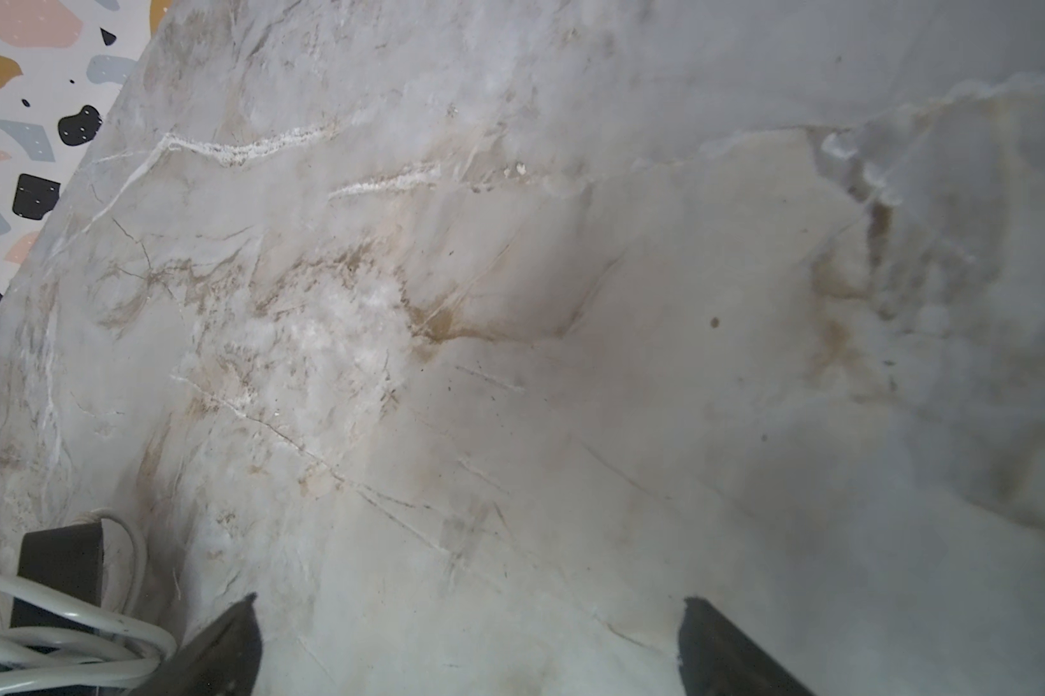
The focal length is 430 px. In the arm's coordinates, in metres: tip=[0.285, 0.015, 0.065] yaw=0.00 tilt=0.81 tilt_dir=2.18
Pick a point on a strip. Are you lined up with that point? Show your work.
Strip: pixel (60, 561)
Going straight down, the gripper lands at: (557, 572)
Gap right in the image ~ -0.244 m
Gap up in the image ~ -0.015 m (measured in the arm's xy plane; from this camera angle, the point appears above the landing spot)
Image right, in the arm's axes = (cos(yaw), sin(yaw)) = (cos(0.00), sin(0.00)) = (1.000, 0.000)
Image up, in the arm's axes = (-sin(yaw), cos(yaw)) = (0.000, 1.000)
Move = gap right * image right + gap up * image up = -0.244 * (1.000, 0.000) + (-0.015) * (0.000, 1.000) = (-0.244, -0.015) m
Target = tip + move = (0.285, 0.015) + (-0.244, -0.015) = (0.041, 0.000) m
Length of the move = sqrt((-0.244)**2 + (-0.015)**2) = 0.244 m
Lined up (within 0.02 m)? 0.244 >= 0.02, so no
